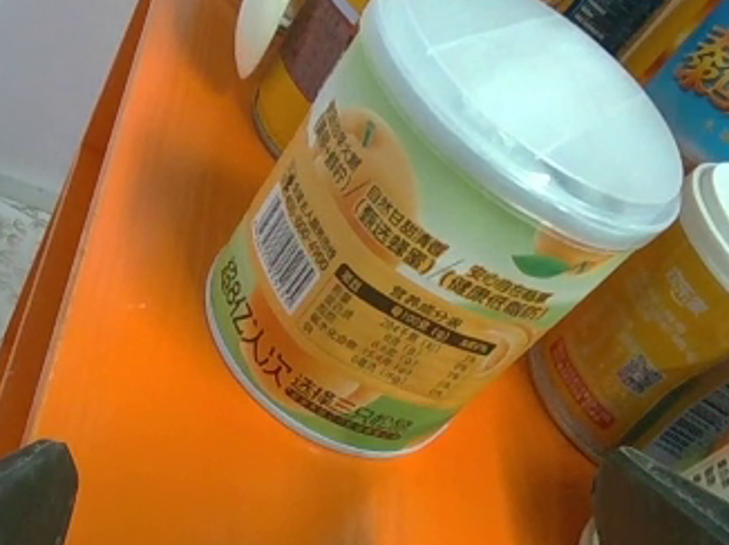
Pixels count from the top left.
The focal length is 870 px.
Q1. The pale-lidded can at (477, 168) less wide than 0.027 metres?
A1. no

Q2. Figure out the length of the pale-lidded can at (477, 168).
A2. about 0.108 metres

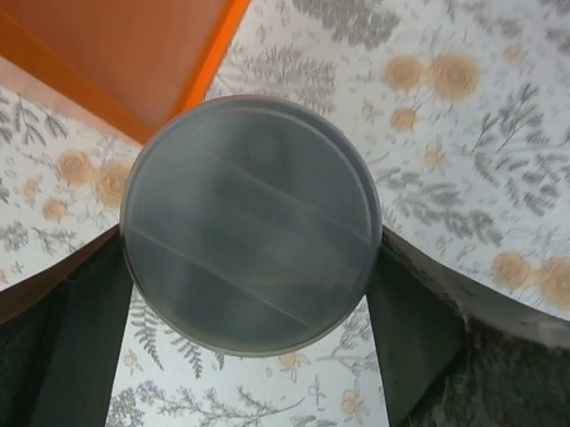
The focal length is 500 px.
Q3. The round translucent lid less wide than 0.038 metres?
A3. no

